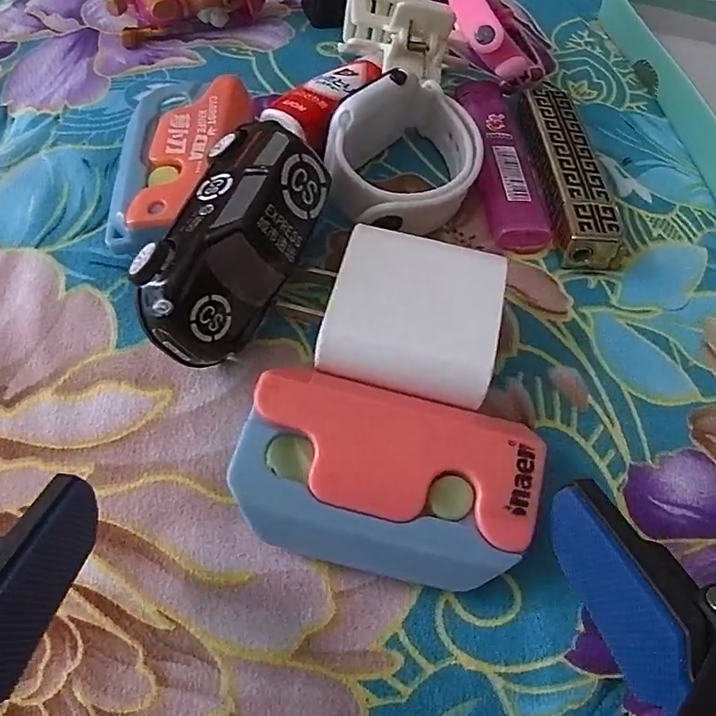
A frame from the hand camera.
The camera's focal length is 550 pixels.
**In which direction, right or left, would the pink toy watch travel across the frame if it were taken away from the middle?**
right

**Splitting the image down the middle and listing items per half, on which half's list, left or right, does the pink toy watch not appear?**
left

